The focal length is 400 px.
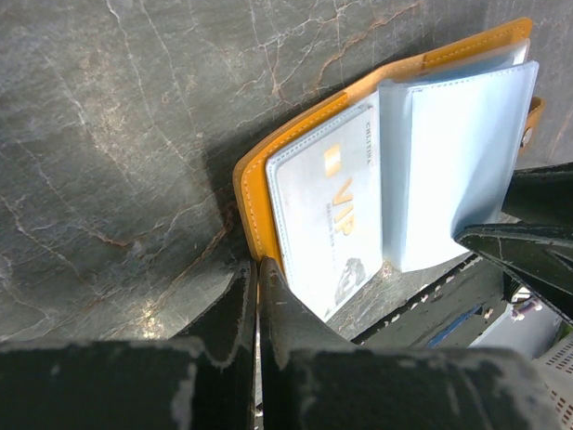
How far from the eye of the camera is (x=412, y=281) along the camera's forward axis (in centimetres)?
26.1

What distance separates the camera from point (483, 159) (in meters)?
0.178

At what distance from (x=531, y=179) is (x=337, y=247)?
105mm

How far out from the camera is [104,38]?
92mm

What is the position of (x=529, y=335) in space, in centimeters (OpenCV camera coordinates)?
(34.7, 17.3, 58.9)

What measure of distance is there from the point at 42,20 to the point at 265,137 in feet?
0.235

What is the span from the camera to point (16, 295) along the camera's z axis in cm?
10.0

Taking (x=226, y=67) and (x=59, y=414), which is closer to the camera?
(x=59, y=414)

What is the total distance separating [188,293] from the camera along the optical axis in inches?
5.49

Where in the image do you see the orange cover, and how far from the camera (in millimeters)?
(252,193), 128 millimeters

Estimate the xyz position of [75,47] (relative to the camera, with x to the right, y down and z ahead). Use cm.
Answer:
(-4.8, -3.8, 8.9)

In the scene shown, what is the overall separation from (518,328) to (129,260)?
1.780 ft

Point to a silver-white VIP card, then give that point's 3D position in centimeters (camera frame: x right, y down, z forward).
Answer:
(328, 216), at (1.6, 0.1, 15.8)

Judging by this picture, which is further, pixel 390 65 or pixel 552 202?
pixel 552 202

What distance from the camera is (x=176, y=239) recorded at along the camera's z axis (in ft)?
0.417

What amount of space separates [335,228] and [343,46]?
0.069 metres

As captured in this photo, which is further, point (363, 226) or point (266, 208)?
point (363, 226)

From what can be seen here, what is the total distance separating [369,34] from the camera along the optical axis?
0.498 feet

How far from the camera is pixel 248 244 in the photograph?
5.49 inches
